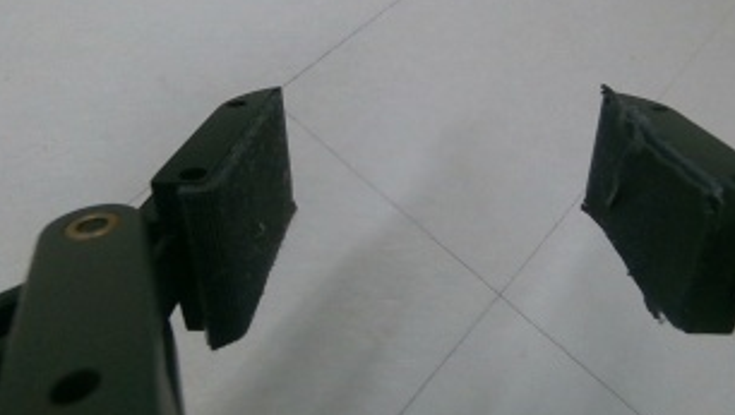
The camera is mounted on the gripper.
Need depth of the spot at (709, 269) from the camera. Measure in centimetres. around 7.5 centimetres
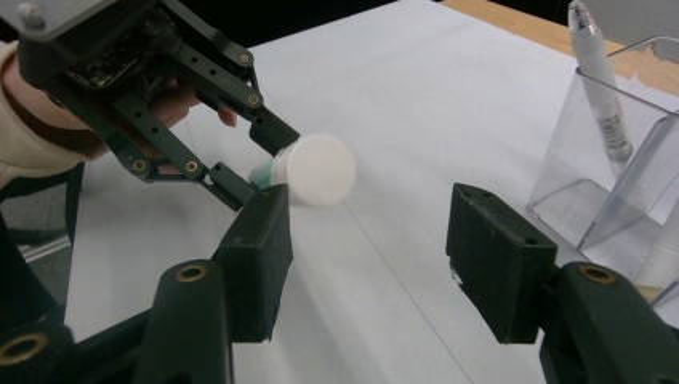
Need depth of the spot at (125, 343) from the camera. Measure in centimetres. around 6.0 centimetres
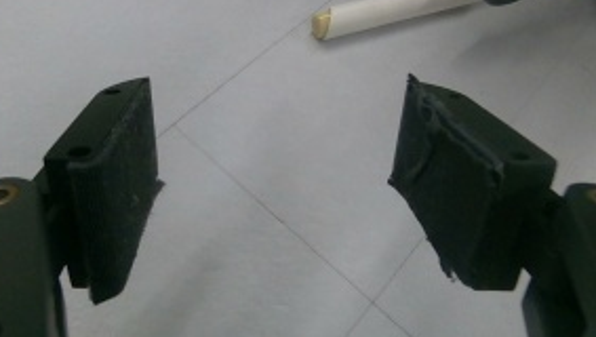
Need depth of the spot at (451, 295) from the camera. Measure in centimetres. around 15.3 centimetres
